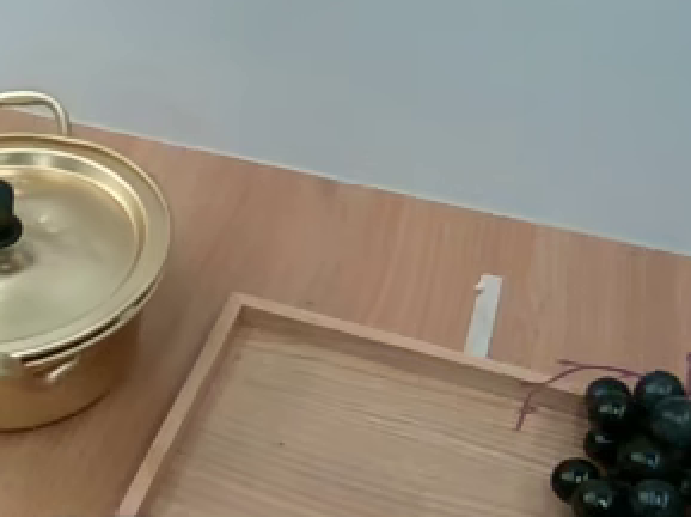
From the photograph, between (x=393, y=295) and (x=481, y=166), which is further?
(x=481, y=166)

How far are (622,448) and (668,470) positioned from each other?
19mm

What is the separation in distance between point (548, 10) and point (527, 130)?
0.074m

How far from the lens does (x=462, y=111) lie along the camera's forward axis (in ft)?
1.861

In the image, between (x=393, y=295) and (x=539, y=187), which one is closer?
(x=393, y=295)

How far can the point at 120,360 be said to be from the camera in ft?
1.468

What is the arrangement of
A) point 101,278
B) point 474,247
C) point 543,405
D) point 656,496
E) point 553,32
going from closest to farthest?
point 656,496
point 101,278
point 543,405
point 553,32
point 474,247

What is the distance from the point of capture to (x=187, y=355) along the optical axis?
48.8cm

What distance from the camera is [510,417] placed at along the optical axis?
1.539 ft

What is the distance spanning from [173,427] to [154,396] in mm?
47

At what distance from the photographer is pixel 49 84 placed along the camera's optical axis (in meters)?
0.624

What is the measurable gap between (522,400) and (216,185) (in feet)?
0.799

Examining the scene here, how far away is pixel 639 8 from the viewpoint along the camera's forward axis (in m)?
0.507

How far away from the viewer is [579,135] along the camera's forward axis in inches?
22.08

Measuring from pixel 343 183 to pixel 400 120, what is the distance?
0.200ft

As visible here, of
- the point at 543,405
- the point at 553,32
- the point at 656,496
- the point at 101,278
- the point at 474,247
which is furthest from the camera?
the point at 474,247

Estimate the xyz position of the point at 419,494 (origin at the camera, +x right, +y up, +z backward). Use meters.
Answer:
(0.033, -0.108, -0.429)

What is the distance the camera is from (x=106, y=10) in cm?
57.6

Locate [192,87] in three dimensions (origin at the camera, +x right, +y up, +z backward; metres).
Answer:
(-0.100, 0.111, -0.599)

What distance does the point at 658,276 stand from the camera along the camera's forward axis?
577 millimetres

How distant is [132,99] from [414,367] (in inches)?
10.84

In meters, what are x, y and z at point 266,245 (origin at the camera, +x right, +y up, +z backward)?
(-0.049, 0.008, -0.562)

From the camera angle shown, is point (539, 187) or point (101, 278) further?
point (539, 187)
